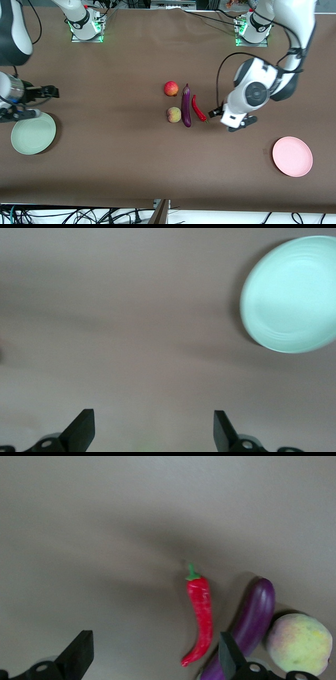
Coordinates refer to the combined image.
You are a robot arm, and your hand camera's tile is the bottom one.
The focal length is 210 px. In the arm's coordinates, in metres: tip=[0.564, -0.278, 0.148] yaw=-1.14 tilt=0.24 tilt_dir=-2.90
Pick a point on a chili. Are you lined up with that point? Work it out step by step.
Chili: pixel (199, 621)
Spot straight below the gripper: (167, 565)
Gap right in the image ≈ 0.046 m
Gap up in the image ≈ -0.077 m
Image right, in the arm's axes = (cos(yaw), sin(yaw)) = (cos(-1.14), sin(-1.14)) = (0.418, -0.909)
Image up, in the arm's axes = (-sin(yaw), cos(yaw)) = (0.909, 0.418)
Move = gap right * image right + gap up * image up = 0.046 * (0.418, -0.909) + (-0.077) * (0.909, 0.418) = (-0.051, -0.074) m
New position = tip + move = (0.564, -0.278) + (-0.051, -0.074) = (0.513, -0.352) m
Length of the move = sqrt((-0.051)^2 + (-0.074)^2) = 0.090 m
Lined up (within 0.02 m)? 0.090 >= 0.02, so no
